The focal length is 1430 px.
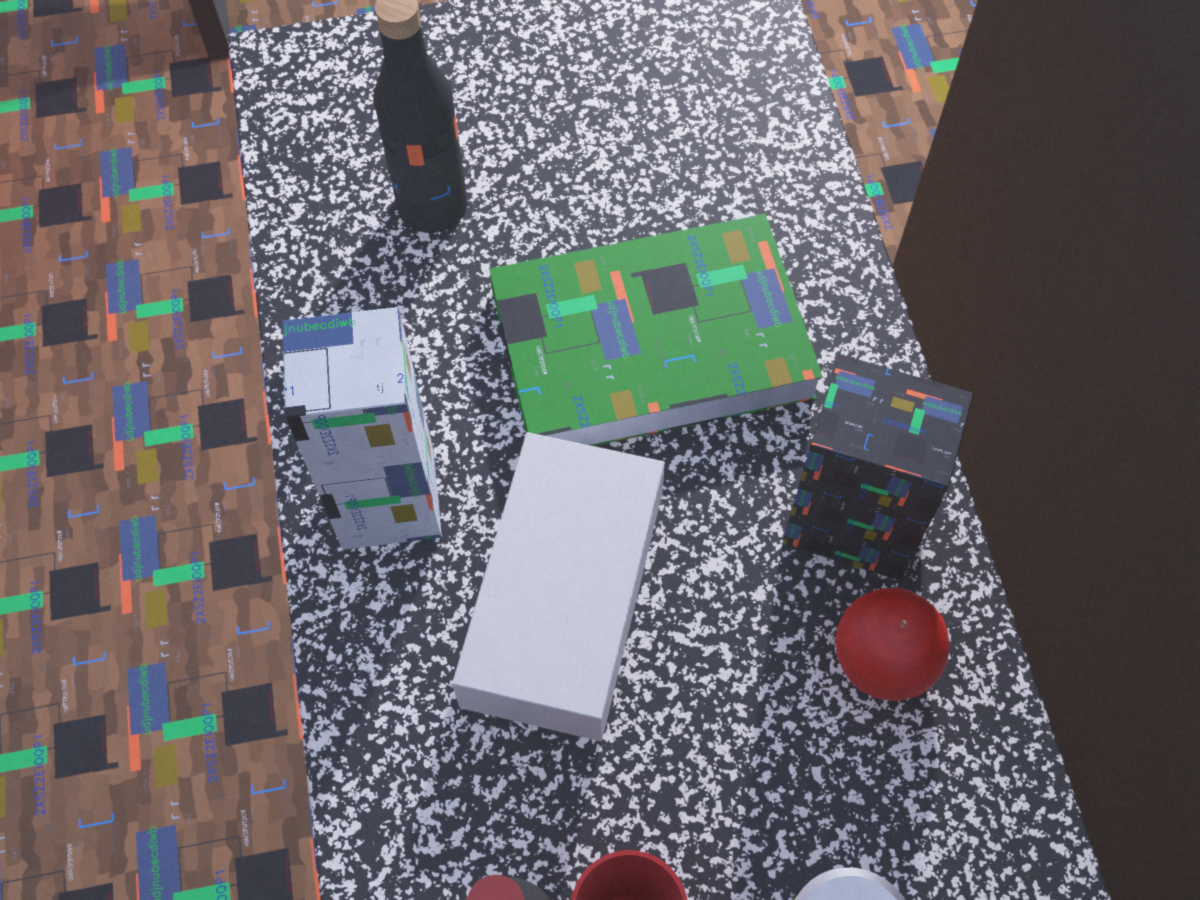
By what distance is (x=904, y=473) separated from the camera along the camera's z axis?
0.911 m

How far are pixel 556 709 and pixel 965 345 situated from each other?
0.908 meters

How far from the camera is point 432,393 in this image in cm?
112.6

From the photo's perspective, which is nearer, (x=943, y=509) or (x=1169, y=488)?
(x=943, y=509)

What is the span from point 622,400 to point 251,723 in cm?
103.1

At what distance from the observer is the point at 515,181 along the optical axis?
3.993 feet

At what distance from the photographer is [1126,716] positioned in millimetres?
1416

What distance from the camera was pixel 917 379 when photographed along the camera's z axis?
0.940 m

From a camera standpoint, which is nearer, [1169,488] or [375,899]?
[375,899]

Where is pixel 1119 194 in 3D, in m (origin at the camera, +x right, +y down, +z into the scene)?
(0.450, -0.221, 1.238)

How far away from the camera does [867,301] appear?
116.3 cm

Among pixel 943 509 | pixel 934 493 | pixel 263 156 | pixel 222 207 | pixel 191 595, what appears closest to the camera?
pixel 934 493

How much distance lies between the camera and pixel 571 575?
3.268ft

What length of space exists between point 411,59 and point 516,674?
444 millimetres

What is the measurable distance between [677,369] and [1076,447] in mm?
531

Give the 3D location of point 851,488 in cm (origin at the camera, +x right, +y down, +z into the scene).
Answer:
(16.7, 2.6, 95.3)

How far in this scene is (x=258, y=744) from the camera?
74.35 inches
